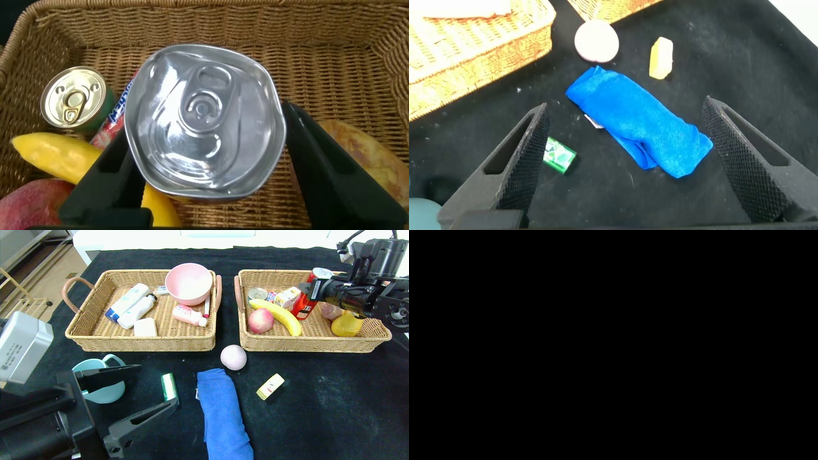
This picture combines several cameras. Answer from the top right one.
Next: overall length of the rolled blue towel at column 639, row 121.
approximately 19.9 centimeters

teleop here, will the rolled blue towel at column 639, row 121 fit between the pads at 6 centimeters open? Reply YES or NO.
NO

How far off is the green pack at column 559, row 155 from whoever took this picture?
approximately 25.4 centimeters

